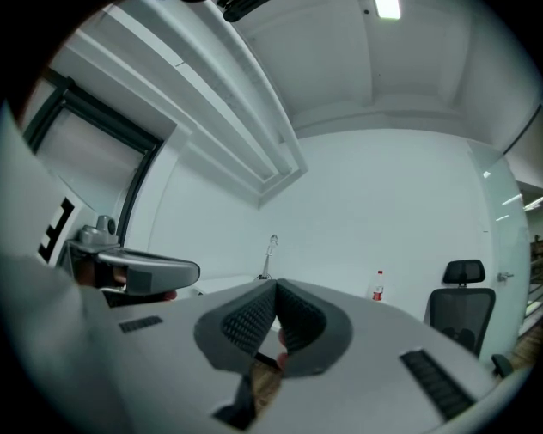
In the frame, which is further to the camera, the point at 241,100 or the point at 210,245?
the point at 210,245

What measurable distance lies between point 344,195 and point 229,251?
1109mm

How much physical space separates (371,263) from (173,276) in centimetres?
111.5

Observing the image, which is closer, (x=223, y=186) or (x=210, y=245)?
(x=210, y=245)

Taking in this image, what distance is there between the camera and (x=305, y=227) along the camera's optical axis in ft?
3.674

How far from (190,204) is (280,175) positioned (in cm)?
99.2

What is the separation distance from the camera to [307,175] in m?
1.262

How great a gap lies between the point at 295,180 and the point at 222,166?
28.75 inches

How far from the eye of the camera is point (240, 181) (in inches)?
47.15

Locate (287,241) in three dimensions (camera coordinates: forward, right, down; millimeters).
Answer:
(1165, 145, 221)

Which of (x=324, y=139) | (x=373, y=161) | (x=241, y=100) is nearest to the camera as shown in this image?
(x=241, y=100)

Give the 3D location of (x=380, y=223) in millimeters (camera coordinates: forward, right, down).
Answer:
(827, 843, 50)

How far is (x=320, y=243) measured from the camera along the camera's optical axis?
1.015 m

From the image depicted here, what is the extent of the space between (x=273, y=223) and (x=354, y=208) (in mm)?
754

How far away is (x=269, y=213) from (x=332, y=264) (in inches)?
30.59

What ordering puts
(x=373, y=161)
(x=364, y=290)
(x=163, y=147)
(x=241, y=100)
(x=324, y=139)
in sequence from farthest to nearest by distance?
(x=324, y=139) → (x=373, y=161) → (x=364, y=290) → (x=241, y=100) → (x=163, y=147)

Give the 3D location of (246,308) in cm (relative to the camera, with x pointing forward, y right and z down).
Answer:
(6.6, -1.5, 5.3)

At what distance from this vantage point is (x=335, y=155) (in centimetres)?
116.9

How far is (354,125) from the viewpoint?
50.99 inches

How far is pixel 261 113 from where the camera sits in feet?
4.936

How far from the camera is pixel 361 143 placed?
1064 millimetres

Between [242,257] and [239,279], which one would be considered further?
[242,257]

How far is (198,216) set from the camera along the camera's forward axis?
83.6 centimetres
